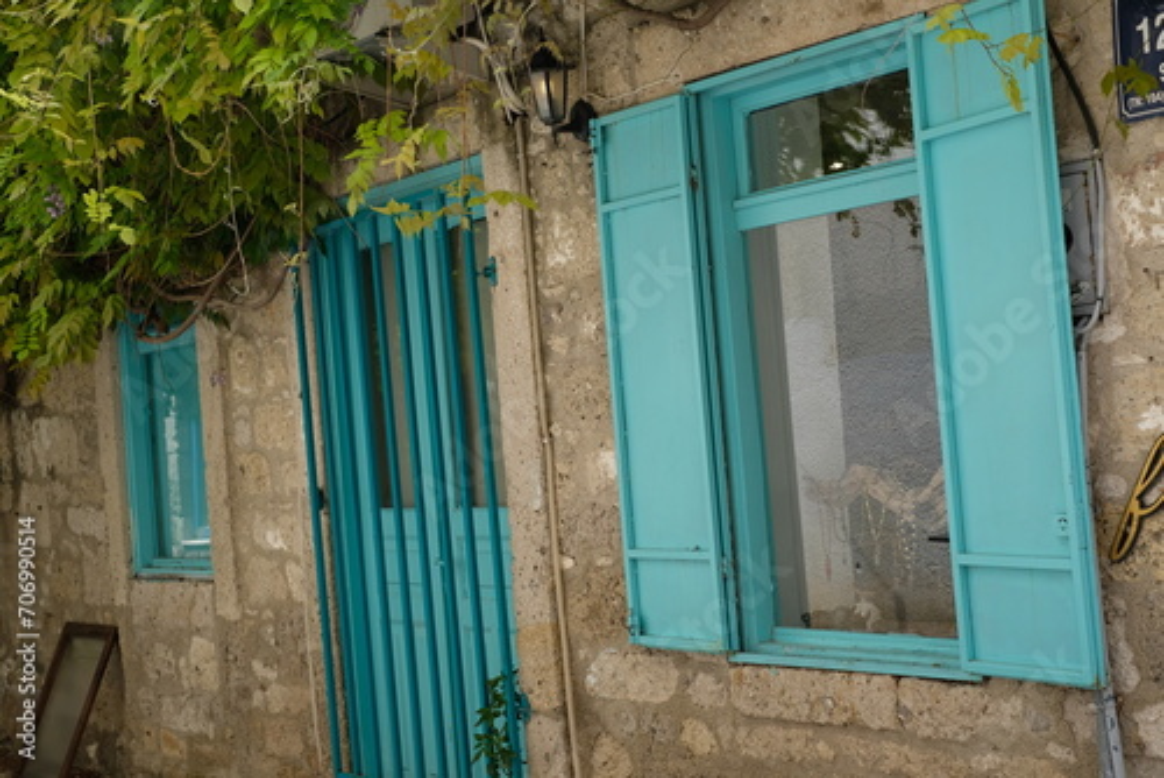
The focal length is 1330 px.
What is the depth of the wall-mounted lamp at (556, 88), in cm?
446.9
